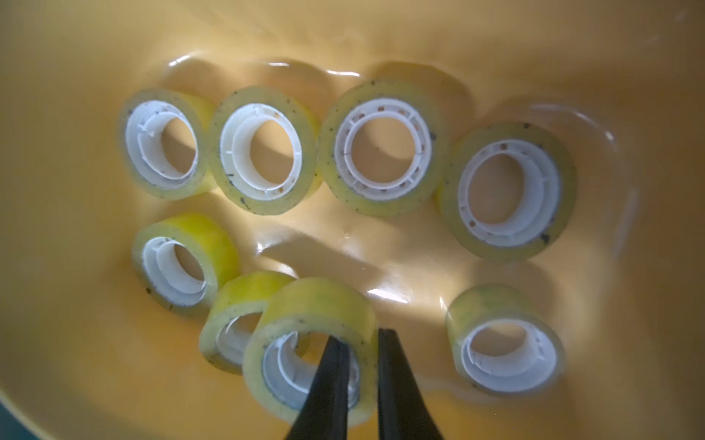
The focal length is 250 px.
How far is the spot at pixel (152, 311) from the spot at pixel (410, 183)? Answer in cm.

About 14.4 centimeters.

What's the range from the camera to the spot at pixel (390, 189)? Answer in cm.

9.6 centimeters.

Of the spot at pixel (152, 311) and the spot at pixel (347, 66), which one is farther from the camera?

It would be the spot at pixel (152, 311).

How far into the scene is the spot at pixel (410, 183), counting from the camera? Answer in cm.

It's roughly 9.4 centimeters from the lens.

